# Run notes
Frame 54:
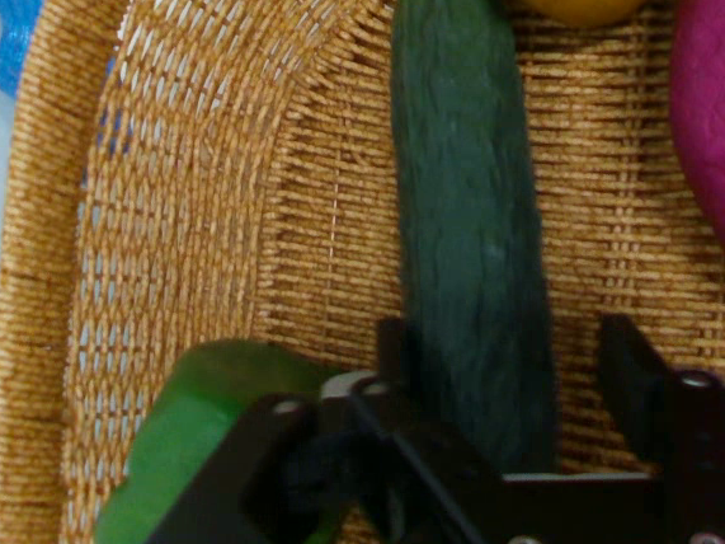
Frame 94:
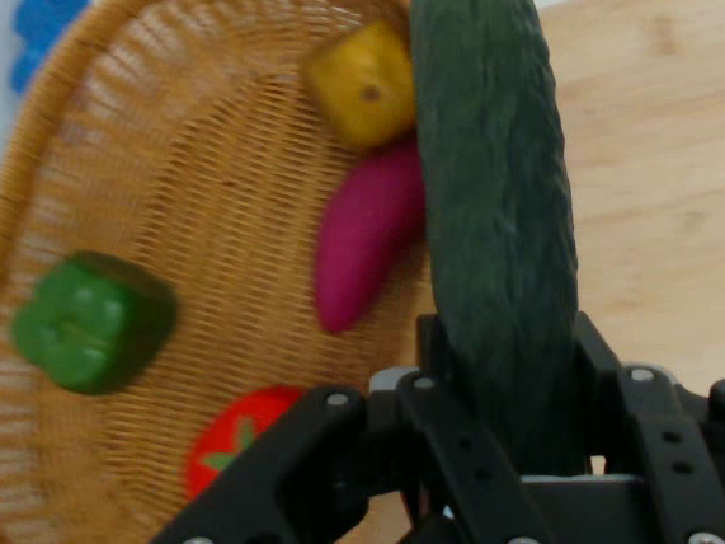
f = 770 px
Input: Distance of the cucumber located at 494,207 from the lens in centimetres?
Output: 15.9
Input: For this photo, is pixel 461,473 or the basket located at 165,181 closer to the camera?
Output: pixel 461,473
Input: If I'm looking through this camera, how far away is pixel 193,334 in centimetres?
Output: 44.5
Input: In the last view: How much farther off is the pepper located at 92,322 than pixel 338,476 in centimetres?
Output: 24.6
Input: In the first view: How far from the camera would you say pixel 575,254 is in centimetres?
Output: 22.7
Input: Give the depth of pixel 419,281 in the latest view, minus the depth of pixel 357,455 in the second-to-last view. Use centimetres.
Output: 25.2
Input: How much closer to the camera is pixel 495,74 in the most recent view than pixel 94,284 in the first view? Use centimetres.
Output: 8.6
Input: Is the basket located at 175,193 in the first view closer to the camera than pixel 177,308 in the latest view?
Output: yes
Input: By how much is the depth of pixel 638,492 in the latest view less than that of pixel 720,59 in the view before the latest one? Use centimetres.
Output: 6.1
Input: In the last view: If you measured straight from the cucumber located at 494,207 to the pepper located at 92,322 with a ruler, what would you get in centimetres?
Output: 28.2
